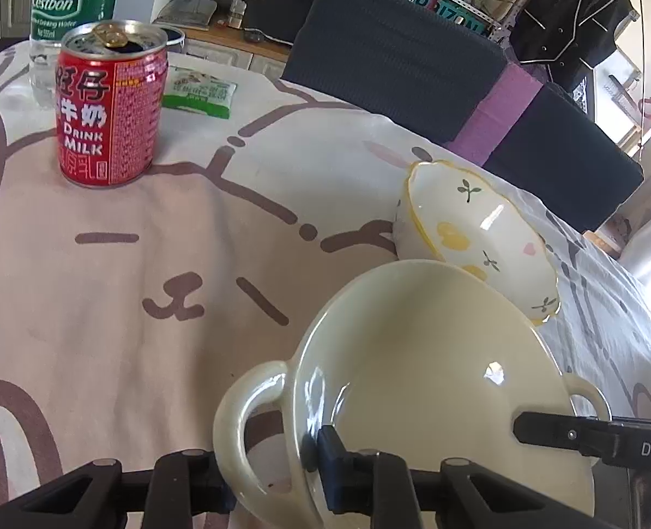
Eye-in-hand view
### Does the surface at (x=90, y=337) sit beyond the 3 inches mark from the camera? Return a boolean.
true

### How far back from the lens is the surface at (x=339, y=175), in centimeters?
It's roughly 32.0 centimeters from the lens.

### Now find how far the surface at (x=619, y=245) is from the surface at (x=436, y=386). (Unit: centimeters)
Looks like 301.8 centimeters.

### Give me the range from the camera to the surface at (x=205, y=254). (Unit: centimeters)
It's 22.2 centimeters away.

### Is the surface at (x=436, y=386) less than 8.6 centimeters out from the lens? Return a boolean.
false

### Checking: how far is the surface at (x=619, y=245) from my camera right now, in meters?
2.380 meters.

